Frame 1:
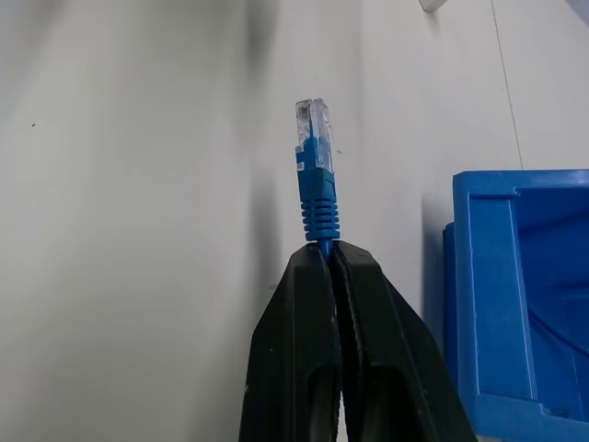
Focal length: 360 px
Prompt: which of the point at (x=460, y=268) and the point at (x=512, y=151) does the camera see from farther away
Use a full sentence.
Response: Of the two, the point at (x=460, y=268) and the point at (x=512, y=151), the farther is the point at (x=512, y=151).

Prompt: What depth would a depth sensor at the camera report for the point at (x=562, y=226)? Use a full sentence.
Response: Judging by eye, the point at (x=562, y=226) is 17.3 centimetres from the camera.

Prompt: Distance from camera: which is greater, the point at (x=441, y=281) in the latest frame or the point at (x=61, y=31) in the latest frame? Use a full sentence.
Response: When the point at (x=441, y=281) in the latest frame and the point at (x=61, y=31) in the latest frame are compared by camera distance, the farther is the point at (x=441, y=281) in the latest frame.

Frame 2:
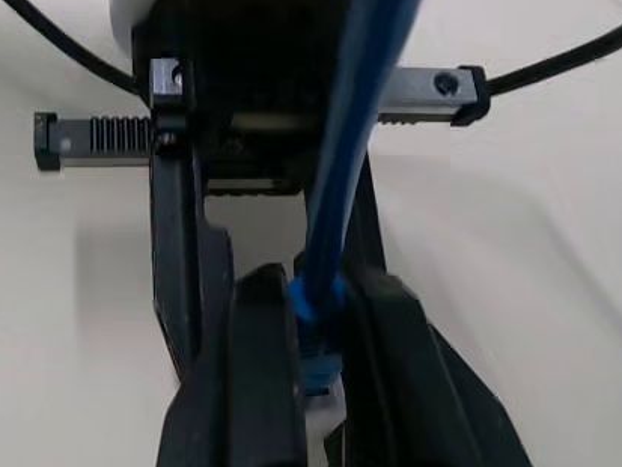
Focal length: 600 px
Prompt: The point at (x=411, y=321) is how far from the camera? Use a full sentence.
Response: The estimated depth of the point at (x=411, y=321) from the camera is 7.5 centimetres.

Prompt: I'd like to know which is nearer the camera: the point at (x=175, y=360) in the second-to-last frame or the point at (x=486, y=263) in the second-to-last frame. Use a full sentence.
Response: Of the point at (x=175, y=360) in the second-to-last frame and the point at (x=486, y=263) in the second-to-last frame, the camera is closer to the point at (x=175, y=360) in the second-to-last frame.

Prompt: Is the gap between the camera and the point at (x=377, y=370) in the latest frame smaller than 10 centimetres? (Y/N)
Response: Y

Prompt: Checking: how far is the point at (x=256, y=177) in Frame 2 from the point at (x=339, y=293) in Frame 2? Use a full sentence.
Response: Measured in 3D, the distance from the point at (x=256, y=177) in Frame 2 to the point at (x=339, y=293) in Frame 2 is 6.7 centimetres.

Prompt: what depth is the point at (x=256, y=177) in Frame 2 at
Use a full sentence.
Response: The distance from the camera to the point at (x=256, y=177) in Frame 2 is 14.7 centimetres.

